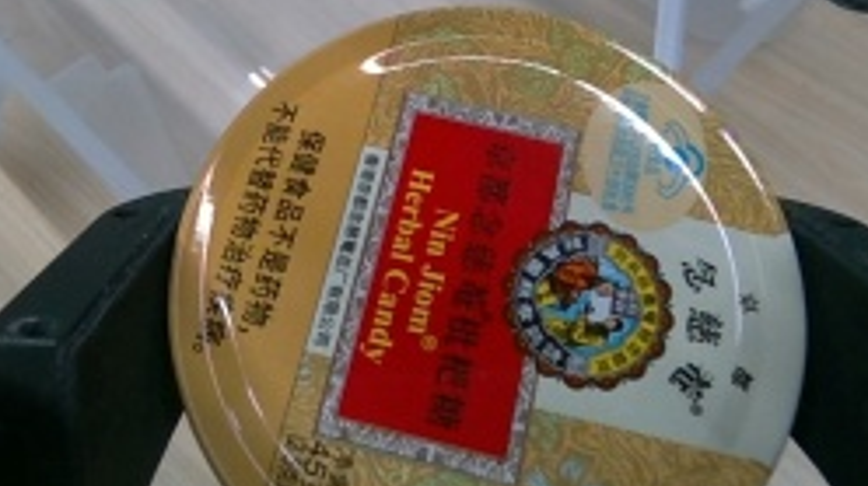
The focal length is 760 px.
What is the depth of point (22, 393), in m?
0.06
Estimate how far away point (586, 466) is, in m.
0.07
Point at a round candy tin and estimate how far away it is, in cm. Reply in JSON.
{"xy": [491, 291], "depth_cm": 7.0}
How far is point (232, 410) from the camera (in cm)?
6.7
